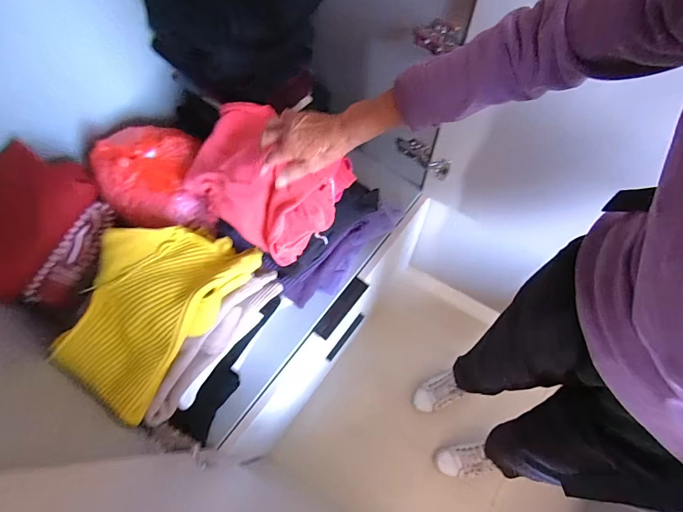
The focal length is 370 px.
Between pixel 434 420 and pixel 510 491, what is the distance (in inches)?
11.59

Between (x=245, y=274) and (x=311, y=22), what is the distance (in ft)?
1.601

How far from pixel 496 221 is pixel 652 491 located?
20.72 inches

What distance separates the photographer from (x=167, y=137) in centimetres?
70.9

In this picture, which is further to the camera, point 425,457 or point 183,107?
point 425,457

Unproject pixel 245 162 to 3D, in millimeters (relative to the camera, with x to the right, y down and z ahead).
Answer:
(-158, -155, 603)

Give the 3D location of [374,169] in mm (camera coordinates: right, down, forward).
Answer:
(79, -206, 864)

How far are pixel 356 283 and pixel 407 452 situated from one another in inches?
29.03

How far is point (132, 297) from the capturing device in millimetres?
536

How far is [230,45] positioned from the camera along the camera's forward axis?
2.254ft

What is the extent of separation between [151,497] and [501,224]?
0.781 meters

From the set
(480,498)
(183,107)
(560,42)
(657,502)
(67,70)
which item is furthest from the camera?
(480,498)

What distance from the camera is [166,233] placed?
573mm

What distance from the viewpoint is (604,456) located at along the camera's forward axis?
479mm

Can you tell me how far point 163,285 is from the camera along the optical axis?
551 millimetres

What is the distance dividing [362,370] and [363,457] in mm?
316

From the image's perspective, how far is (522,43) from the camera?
12.65 inches

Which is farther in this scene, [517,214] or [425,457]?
[425,457]

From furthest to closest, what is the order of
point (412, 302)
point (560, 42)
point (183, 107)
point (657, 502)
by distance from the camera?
point (412, 302) > point (183, 107) > point (657, 502) > point (560, 42)

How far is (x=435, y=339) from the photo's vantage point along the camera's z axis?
55.92 inches

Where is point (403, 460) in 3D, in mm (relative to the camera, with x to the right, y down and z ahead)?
(199, 657, 1171)

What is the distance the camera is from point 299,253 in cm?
60.5

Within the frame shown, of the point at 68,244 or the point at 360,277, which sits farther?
the point at 360,277
